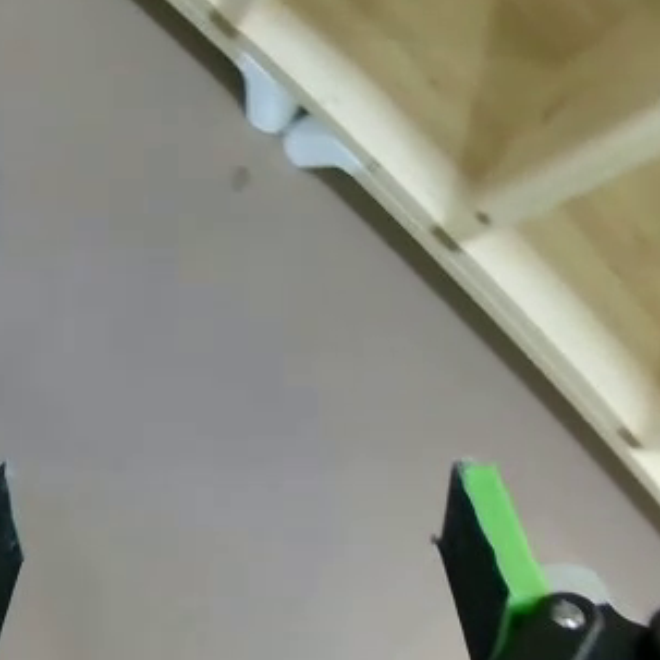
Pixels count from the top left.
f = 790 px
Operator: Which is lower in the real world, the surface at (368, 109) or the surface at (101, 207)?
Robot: the surface at (101, 207)
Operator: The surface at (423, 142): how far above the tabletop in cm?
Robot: 7.1 centimetres
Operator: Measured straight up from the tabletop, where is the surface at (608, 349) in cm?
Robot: 7.0 centimetres
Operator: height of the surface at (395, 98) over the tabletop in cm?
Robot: 7.1 centimetres
